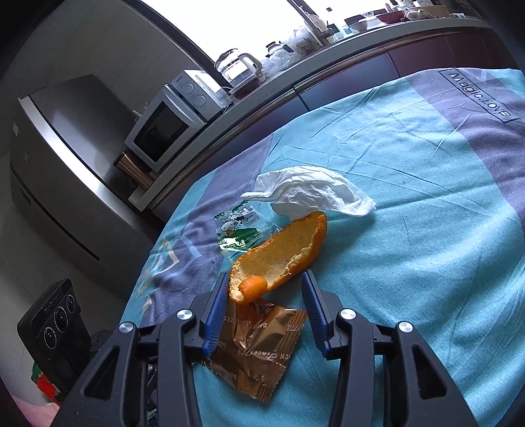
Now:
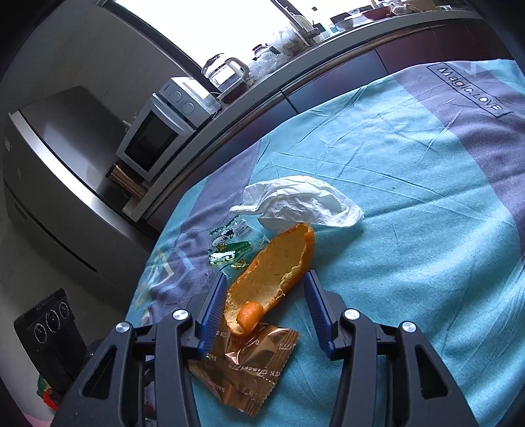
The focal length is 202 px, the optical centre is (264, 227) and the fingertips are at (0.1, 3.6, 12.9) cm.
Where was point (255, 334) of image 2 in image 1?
[262, 316]
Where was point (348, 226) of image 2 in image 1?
[360, 215]
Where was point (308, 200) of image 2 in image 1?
[323, 187]
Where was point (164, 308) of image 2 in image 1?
[168, 295]
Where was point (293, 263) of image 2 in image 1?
[304, 247]
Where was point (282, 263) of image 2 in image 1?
[295, 250]
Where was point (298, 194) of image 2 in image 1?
[313, 181]
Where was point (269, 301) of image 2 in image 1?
[274, 278]
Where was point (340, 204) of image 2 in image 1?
[352, 195]
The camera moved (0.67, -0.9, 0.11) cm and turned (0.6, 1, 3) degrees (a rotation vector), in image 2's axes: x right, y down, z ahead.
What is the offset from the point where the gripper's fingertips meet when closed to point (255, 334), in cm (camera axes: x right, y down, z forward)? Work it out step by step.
Match in image 1: (262, 316)
Lens distortion: too large to triangulate
Estimated depth ≈ 11.5 cm
Right of the camera ≈ -0.6 cm
Down from the camera ≈ 6.8 cm
Offset = (right, down, depth) - fingertips = (-0.6, 6.8, 11.5) - (0.1, 3.6, 12.9) = (-0.7, 3.2, -1.4) cm
Between the fingers? no
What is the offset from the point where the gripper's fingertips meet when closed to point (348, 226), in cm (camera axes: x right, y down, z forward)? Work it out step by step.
Match in image 1: (360, 215)
Lens distortion: small
Corrected for the turn = (360, 215) rotated by (-0.6, -1, -3) degrees = (355, 212)
Parallax in y = 212 - 226 = -14 px
Pixels from centre = 212 - 227 = -15 px
Depth = (focal length * move down - pixels from centre * move ahead) / parallax = (202 * (-0.9) - (-15) * 0.11) / (-14) = (-181.8 - (-1.65)) / (-14) = -180.15 / (-14) = 12.9 cm
Right of the camera ≈ 5.7 cm
Down from the camera ≈ -0.1 cm
Offset = (right, down, depth) - fingertips = (5.7, -0.1, 12.9) - (0.1, 3.6, 12.9) = (5.6, -3.7, 0.0) cm
Between the fingers? no
